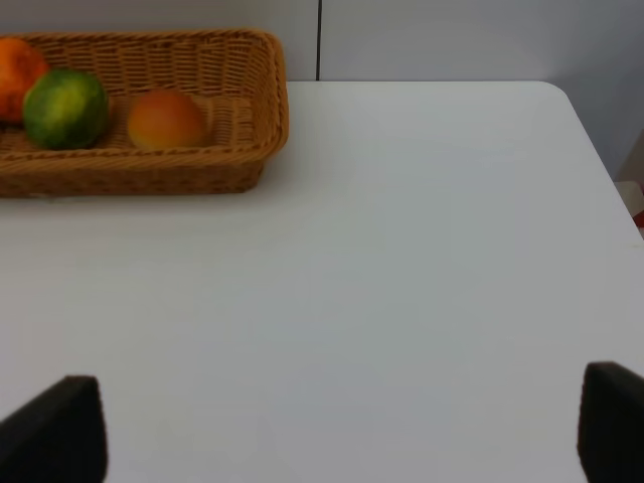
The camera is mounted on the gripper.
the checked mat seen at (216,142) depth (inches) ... not visible
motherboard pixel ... no motherboard in this image
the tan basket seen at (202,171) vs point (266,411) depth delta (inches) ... 4.1
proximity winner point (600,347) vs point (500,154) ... point (600,347)
